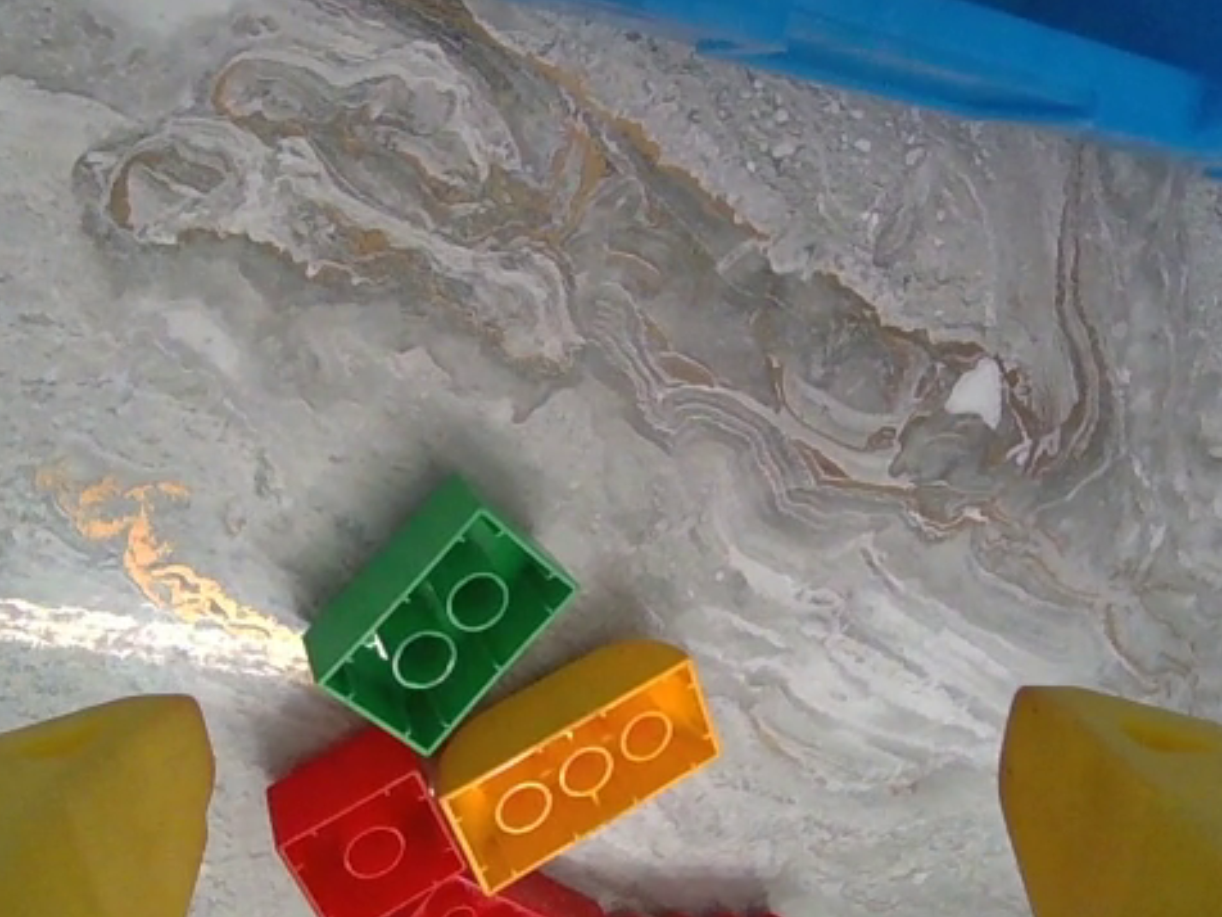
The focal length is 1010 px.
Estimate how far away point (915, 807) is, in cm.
31.4
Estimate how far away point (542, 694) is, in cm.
23.4
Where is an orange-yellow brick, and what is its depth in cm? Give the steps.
Position in the image: (612, 728)
Edges: (451, 824), (696, 683)
Apparent size = √((696 − 451)² + (824 − 683)²) = 283 px
Physical size ≈ 6.3 cm
Depth = focal length × physical size ÷ apparent size = 1010 × 6.3 ÷ 283 = 22.5 cm
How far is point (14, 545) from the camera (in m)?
0.189
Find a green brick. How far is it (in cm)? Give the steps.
Position in the image: (453, 599)
Edges: (353, 708), (513, 531)
Apparent size = √((513 − 353)² + (708 − 531)²) = 239 px
Physical size ≈ 4.8 cm
Depth = focal length × physical size ÷ apparent size = 1010 × 4.8 ÷ 239 = 20.3 cm
